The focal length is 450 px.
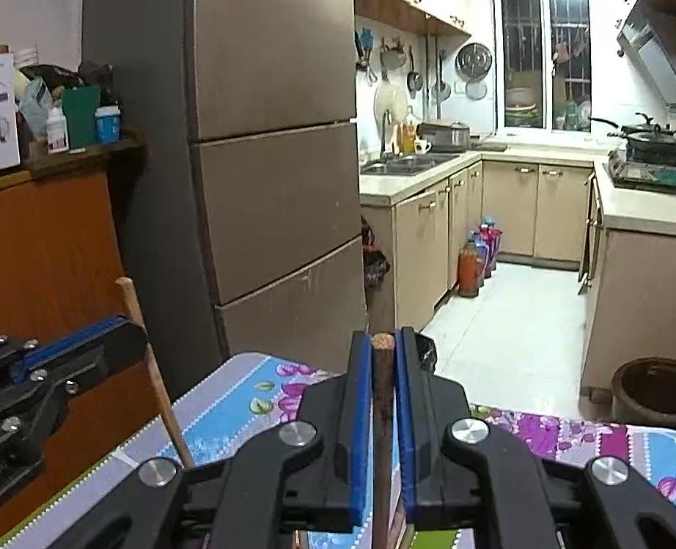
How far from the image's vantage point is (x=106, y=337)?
0.521 ft

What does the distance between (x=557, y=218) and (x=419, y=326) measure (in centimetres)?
133.5

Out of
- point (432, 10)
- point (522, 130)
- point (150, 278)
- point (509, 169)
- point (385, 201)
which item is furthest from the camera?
point (522, 130)

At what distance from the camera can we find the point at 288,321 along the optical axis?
1.144 metres

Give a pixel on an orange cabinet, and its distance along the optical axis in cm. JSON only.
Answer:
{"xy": [1, 267], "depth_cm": 72.5}

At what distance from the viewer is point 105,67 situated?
0.927 m

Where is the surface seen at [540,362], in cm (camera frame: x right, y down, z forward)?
(93.5, 42.7, 192.9)

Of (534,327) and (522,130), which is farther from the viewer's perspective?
(522,130)

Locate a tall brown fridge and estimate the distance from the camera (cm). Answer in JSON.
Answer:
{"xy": [235, 120], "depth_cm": 88.5}

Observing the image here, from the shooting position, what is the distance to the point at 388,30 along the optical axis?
2.589 metres

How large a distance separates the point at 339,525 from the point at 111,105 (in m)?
1.058

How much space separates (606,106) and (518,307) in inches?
66.99

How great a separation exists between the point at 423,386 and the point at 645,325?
167.7 cm

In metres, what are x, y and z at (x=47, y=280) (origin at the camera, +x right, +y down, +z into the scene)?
(-0.630, 0.026, 0.826)

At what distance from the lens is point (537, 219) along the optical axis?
282.1 centimetres

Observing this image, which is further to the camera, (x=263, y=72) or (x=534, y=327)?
(x=534, y=327)

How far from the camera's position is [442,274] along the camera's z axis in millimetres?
2383

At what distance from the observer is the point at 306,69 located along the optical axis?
1.021 meters

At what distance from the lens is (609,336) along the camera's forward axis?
1454 millimetres
